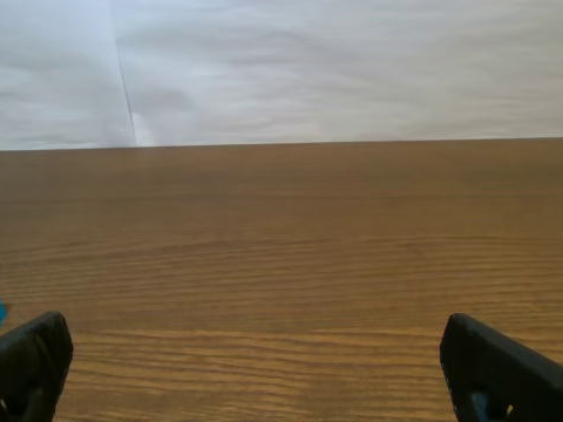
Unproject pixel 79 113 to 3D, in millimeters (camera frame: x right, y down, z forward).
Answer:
(-327, -158, 598)

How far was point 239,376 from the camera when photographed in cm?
27.6

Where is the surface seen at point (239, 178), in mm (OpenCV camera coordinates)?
(-59, -45, 532)

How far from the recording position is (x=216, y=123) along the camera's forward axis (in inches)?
24.16

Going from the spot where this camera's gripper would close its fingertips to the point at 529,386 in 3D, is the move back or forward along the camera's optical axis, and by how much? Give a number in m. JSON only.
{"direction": "back", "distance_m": 0.028}

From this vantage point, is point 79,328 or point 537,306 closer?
point 79,328

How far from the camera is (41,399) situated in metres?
0.085

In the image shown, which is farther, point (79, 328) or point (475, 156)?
point (475, 156)

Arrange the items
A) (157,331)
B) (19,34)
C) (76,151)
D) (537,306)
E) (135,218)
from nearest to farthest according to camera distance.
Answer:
(157,331) → (537,306) → (135,218) → (19,34) → (76,151)

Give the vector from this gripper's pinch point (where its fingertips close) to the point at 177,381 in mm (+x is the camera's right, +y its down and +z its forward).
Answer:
(-68, 92, 172)

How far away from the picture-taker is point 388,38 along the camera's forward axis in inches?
21.71

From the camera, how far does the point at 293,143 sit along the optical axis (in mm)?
634

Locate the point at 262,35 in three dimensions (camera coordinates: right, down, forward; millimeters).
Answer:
(-28, -248, 543)

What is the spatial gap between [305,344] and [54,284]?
24.5 cm

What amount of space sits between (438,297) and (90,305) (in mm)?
308

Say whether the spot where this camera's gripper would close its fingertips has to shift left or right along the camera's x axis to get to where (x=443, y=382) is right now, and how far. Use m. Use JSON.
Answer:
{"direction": "right", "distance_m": 0.120}

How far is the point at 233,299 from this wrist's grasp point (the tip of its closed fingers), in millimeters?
249

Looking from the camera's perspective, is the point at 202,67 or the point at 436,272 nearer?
the point at 436,272

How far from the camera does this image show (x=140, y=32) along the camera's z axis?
0.535m

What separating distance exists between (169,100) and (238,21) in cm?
15.7

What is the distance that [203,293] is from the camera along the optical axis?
345 millimetres

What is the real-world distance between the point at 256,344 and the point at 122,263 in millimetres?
172

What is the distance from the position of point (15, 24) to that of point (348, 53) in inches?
18.90

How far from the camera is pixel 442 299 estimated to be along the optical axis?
0.343 metres

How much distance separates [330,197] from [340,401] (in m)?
0.271

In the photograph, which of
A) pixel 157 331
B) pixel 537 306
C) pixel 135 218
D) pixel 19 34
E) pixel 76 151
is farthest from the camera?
pixel 76 151

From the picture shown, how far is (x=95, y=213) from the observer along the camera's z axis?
0.457 meters
